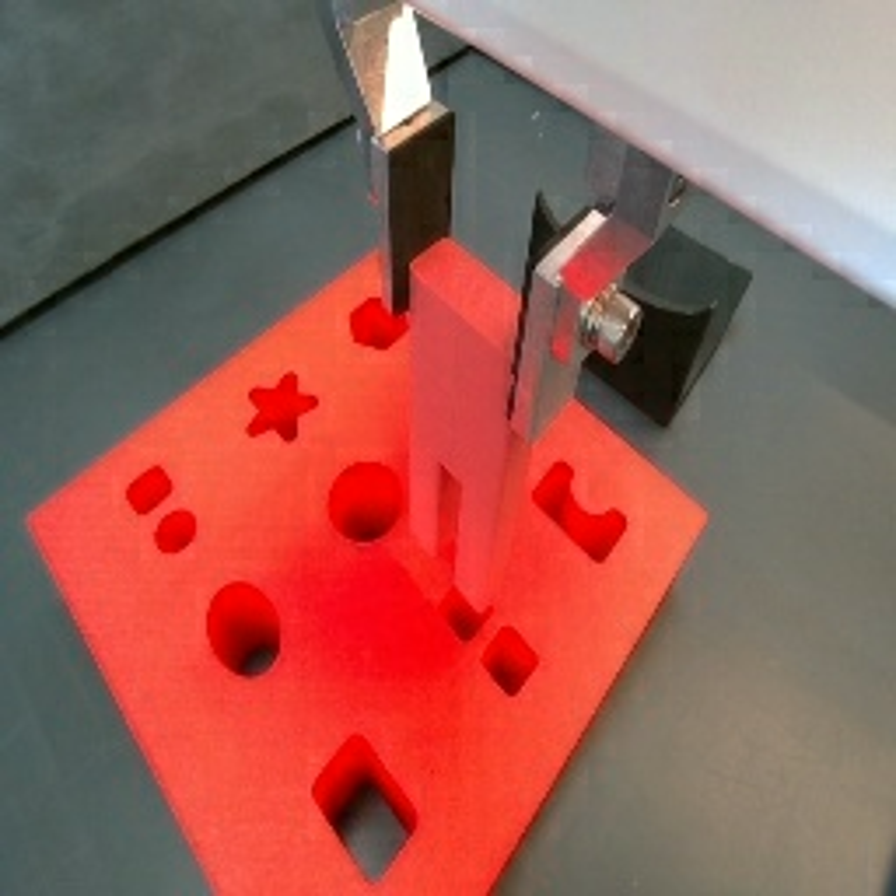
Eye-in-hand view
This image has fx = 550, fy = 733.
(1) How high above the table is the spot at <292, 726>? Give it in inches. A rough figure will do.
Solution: About 2 in.
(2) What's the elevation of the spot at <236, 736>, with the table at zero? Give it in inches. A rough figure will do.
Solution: About 2 in.
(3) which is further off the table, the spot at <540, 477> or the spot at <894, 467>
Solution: The spot at <540, 477>.
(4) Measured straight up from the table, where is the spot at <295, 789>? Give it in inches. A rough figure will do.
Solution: About 2 in.
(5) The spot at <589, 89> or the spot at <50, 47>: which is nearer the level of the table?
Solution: The spot at <50, 47>.
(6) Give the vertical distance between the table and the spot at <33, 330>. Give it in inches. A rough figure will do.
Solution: About 0 in.
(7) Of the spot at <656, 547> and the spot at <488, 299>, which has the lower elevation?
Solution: The spot at <656, 547>.
